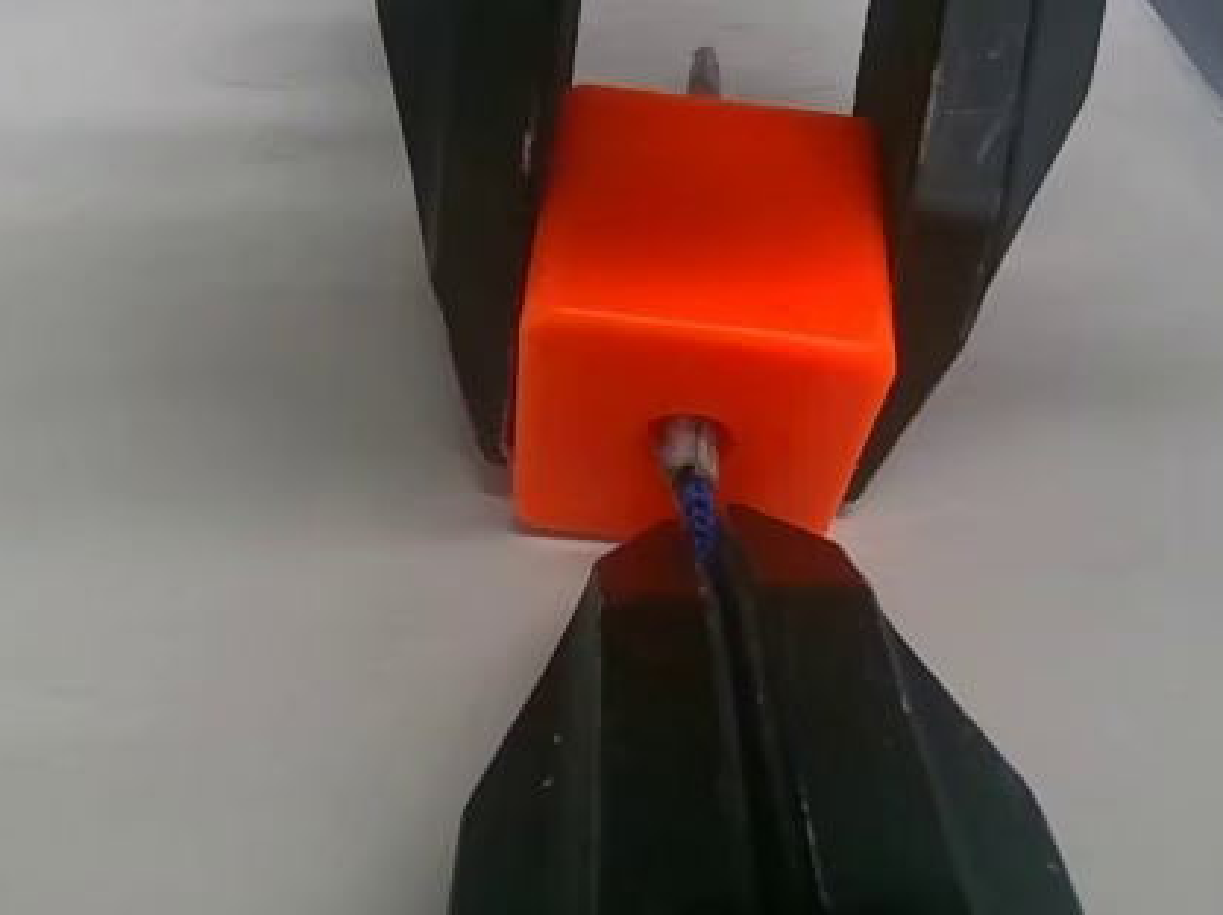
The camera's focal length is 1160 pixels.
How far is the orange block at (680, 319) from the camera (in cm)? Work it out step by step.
Physical size ~ 2.8 cm
Edges: (526, 304), (891, 340)
Apparent size = sqrt((891 - 526)**2 + (340 - 304)**2) = 367 px
Distance = focal length * physical size / apparent size = 1160 * 2.8 / 367 = 8.9 cm
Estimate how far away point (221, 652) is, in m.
0.097
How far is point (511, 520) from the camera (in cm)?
10.7
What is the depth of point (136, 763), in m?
0.090
